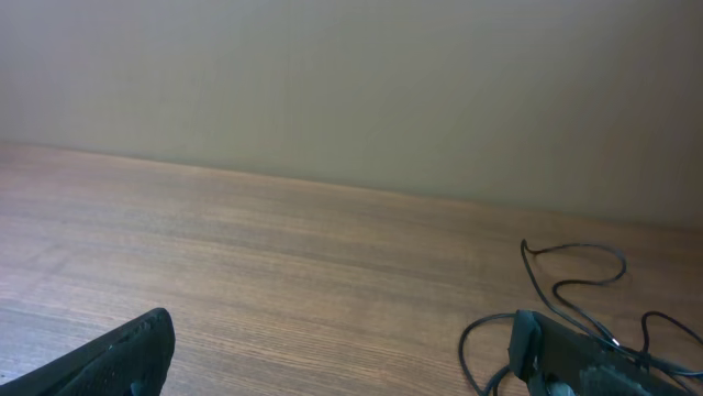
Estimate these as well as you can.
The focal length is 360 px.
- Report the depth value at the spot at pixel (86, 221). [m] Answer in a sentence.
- It's 0.476 metres away.
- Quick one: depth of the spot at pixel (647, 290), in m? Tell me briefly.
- About 0.422 metres.
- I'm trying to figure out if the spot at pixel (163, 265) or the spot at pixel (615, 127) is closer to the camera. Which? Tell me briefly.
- The spot at pixel (163, 265), I think.
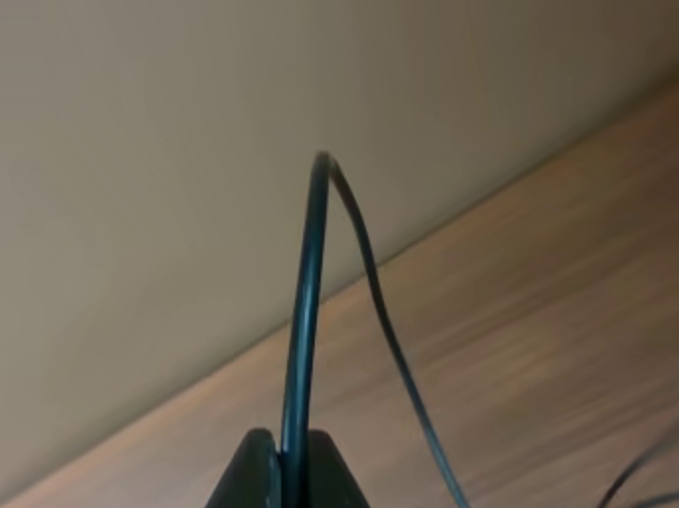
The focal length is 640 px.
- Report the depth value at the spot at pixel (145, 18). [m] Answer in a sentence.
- It's 0.404 metres away.
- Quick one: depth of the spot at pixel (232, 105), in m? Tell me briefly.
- About 0.477 metres.
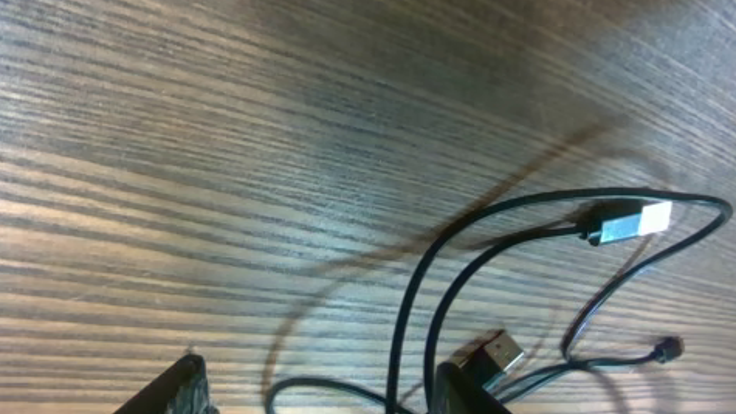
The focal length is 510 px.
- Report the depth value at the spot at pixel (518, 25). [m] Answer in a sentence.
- It's 0.127 metres away.
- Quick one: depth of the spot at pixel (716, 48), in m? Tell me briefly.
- About 0.157 metres.
